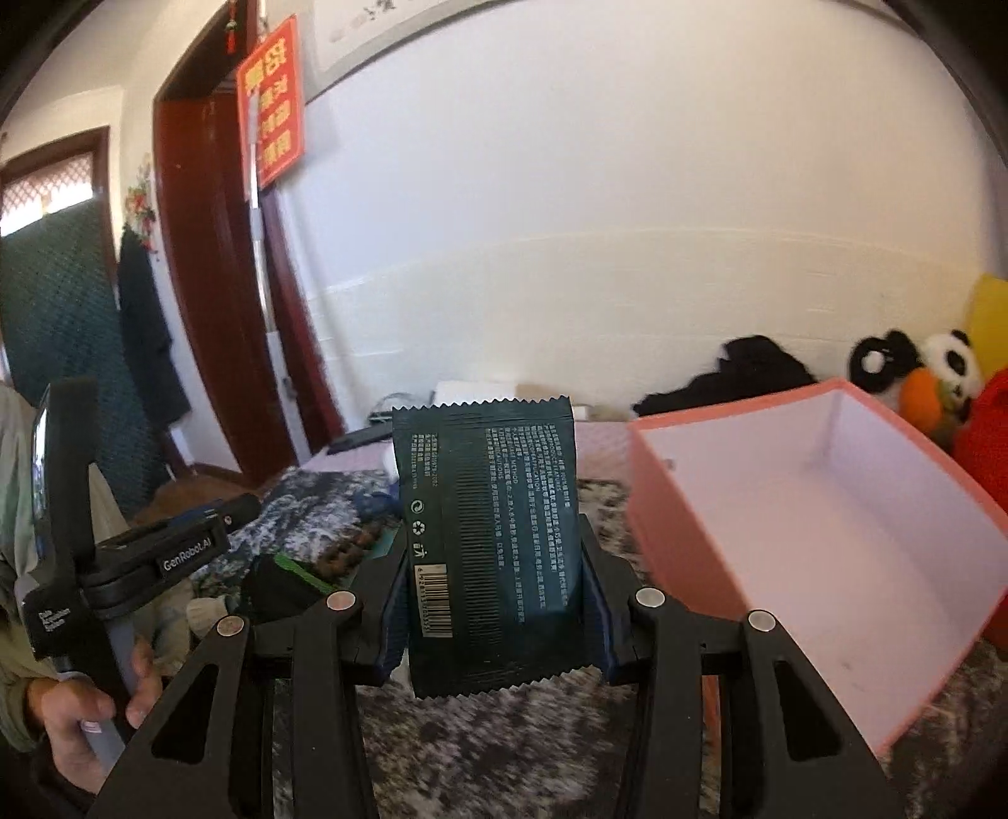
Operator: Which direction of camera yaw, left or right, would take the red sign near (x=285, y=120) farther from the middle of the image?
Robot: Right.
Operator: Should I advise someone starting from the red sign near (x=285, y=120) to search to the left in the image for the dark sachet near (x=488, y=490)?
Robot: No.
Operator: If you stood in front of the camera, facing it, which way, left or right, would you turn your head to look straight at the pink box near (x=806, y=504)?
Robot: Left.
